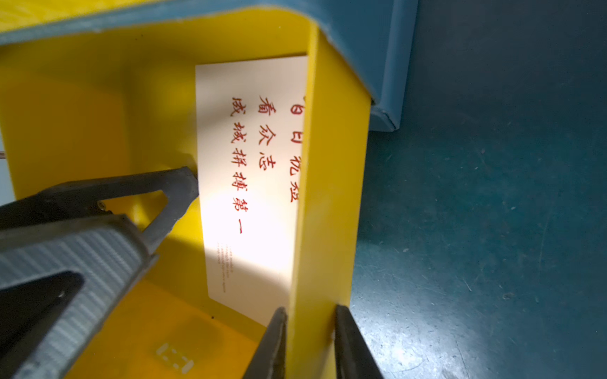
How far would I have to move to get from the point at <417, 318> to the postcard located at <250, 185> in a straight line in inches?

Approx. 6.0 inches

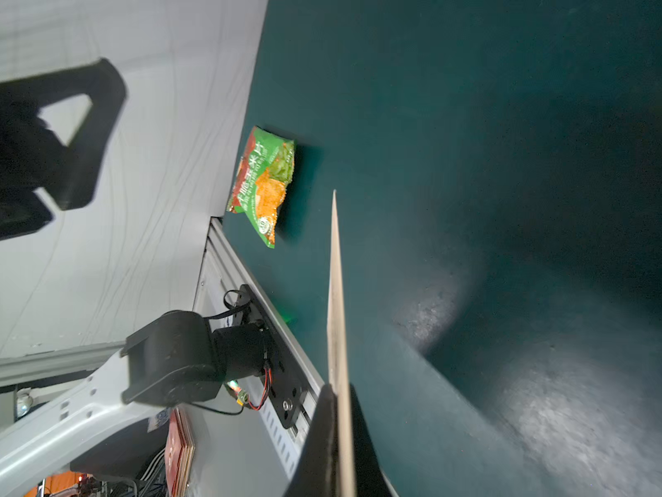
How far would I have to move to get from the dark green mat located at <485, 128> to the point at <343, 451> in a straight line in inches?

Approx. 7.7 inches

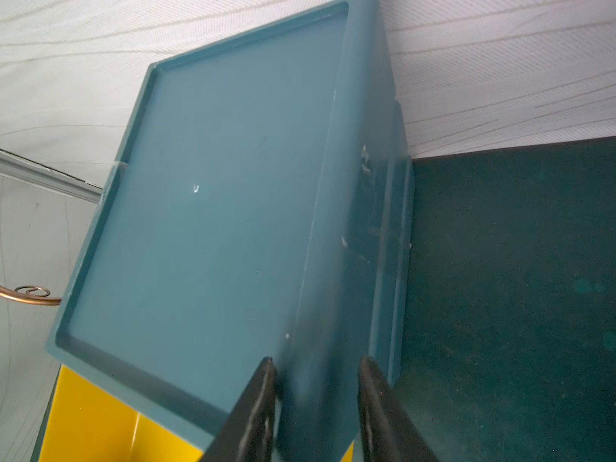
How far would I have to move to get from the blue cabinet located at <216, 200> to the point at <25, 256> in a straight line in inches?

Approx. 25.5 inches

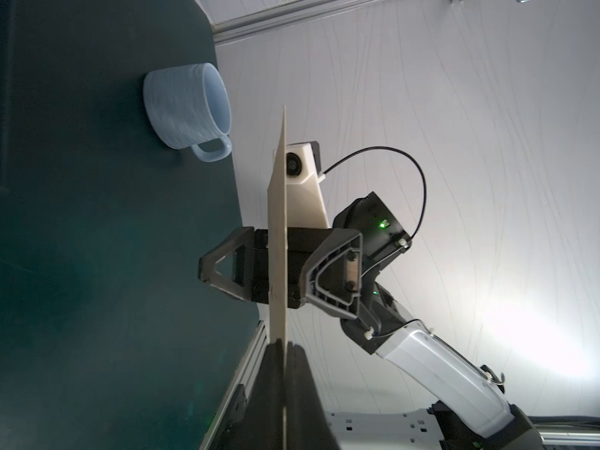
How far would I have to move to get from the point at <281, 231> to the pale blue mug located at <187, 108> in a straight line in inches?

Approx. 11.2 inches

